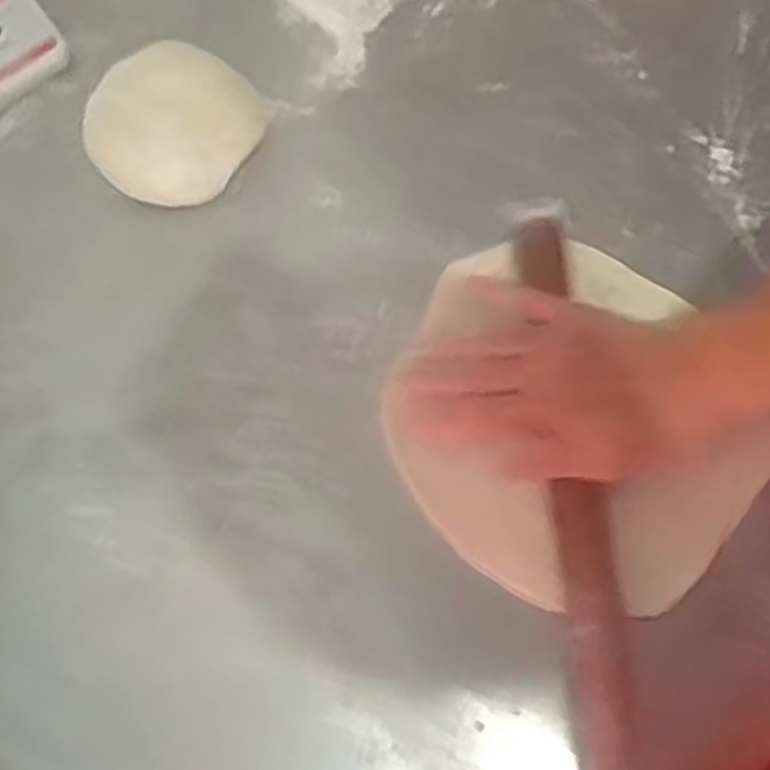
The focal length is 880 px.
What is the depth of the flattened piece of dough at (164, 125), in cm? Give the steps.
Endpoints: (220, 58), (117, 191)
Actual span ≈ 10.0 cm
Apparent span = √((220 − 117)² + (191 − 58)²) = 168 px
Distance = focal length × actual span ÷ apparent span = 880 × 10.0 ÷ 168 = 52.4 cm
